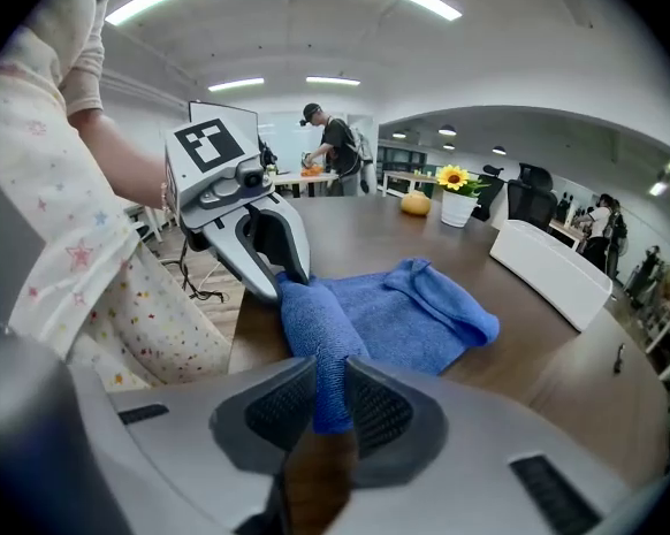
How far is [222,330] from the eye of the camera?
3.304ft

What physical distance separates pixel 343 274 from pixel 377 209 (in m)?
0.39

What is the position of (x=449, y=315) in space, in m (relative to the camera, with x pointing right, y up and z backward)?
(0.118, -0.049, -0.156)

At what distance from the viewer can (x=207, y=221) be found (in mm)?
134

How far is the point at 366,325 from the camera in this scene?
0.524 feet

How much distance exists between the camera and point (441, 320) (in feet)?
0.52

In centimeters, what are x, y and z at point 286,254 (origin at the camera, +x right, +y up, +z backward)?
(-5.3, 1.4, -18.4)

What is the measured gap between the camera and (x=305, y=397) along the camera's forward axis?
0.282 feet

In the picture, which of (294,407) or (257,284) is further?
(257,284)

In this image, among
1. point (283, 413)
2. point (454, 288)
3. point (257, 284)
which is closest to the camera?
point (283, 413)

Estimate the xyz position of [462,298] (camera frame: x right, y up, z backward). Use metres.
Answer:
(0.133, -0.032, -0.157)

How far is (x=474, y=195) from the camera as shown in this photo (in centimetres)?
41.2

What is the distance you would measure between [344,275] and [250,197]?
0.508 ft

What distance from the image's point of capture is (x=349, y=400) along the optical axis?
0.09 meters

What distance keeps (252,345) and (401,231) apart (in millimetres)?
380

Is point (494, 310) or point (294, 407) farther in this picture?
point (494, 310)

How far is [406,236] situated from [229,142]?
0.36 meters

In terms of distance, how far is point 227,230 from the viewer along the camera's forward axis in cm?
14.3

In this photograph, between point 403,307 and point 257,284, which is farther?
point 403,307

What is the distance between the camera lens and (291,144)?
13.062 feet

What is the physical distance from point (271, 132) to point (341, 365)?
536.1 centimetres

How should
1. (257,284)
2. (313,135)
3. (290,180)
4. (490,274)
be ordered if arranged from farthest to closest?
(313,135), (290,180), (490,274), (257,284)

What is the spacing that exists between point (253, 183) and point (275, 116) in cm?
526.2
